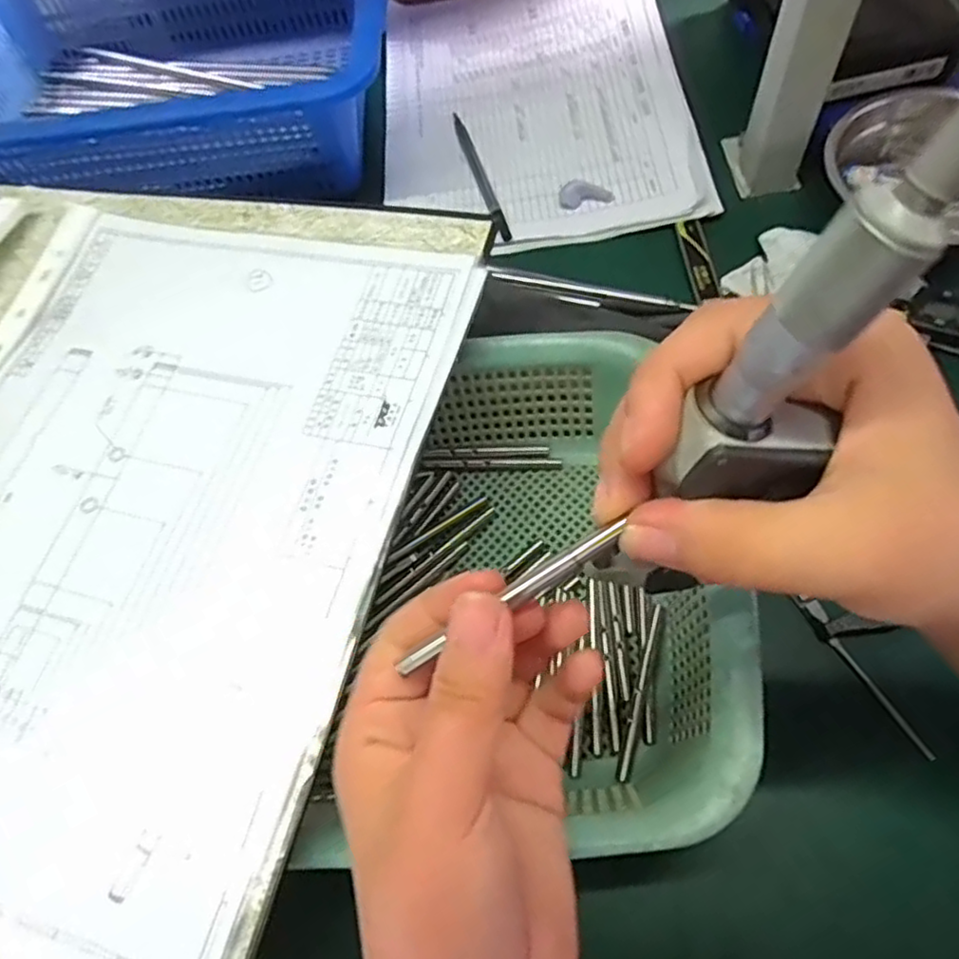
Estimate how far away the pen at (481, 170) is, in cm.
49.9
